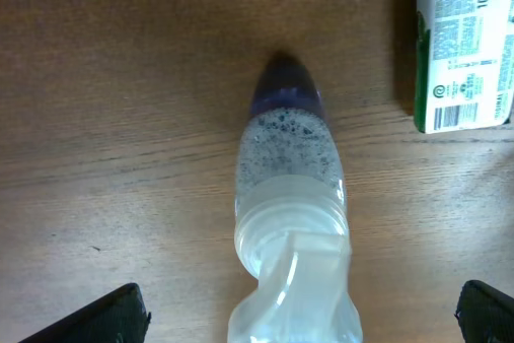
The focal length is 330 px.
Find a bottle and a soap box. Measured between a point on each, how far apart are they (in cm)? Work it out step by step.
Bottle: pixel (295, 326), depth ≈ 9.2 cm
Soap box: pixel (470, 29), depth ≈ 17.4 cm
Gap in the image plane ≈ 15.2 cm
Depth gap = 17.4 − 9.2 = 8.2 cm
Straight-line distance = √(gap in the image plane² + depth gap²) = √(15.2² + 8.2²) = 17.3 cm
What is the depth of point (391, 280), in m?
0.310
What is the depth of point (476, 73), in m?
0.186
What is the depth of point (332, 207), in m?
0.114
